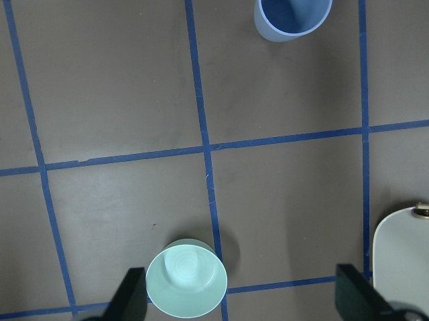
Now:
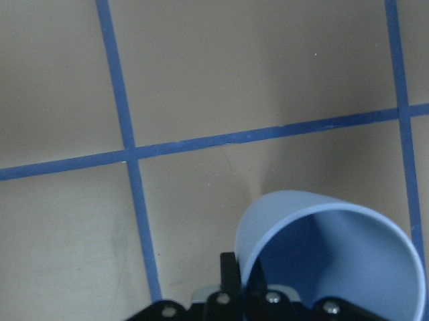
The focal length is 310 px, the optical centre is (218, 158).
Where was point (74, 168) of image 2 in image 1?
out of view
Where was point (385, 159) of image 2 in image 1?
out of view
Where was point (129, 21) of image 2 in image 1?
out of view
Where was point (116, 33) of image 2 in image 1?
out of view
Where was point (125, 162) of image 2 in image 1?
out of view
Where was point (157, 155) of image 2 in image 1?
out of view
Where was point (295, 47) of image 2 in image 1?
out of view
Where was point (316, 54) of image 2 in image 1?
out of view
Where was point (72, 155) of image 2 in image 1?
out of view
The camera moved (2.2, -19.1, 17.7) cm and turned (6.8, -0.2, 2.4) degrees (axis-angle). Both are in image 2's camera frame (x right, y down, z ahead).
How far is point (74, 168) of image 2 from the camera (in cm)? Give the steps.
In image 1: out of view, so can't triangulate
Estimated depth ≈ 26.1 cm
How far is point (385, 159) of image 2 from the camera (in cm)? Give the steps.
In image 1: out of view, so can't triangulate
Estimated depth ≈ 26.7 cm
